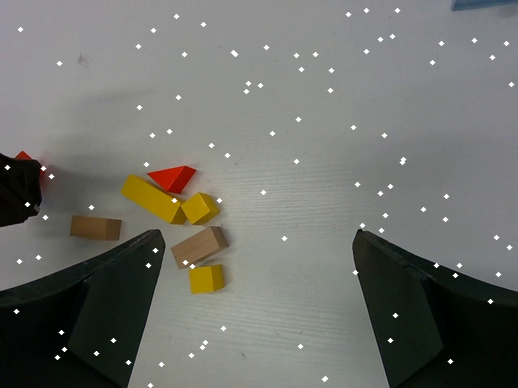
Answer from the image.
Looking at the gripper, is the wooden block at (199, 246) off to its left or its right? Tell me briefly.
Left.

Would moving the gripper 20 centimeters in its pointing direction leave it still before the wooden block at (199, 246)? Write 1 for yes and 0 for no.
0

